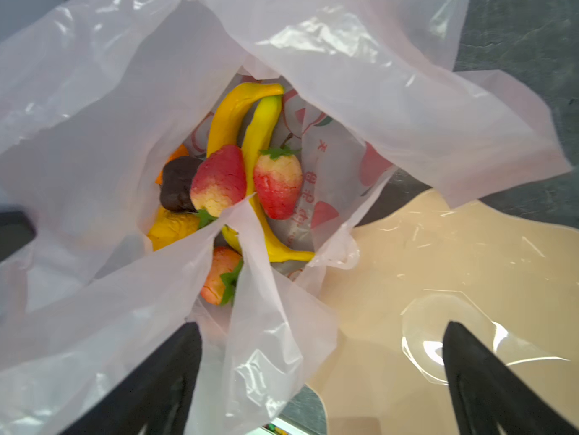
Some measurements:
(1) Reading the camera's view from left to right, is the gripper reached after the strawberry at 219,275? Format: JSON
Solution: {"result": "yes"}
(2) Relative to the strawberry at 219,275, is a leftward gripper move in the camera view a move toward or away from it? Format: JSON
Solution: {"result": "toward"}
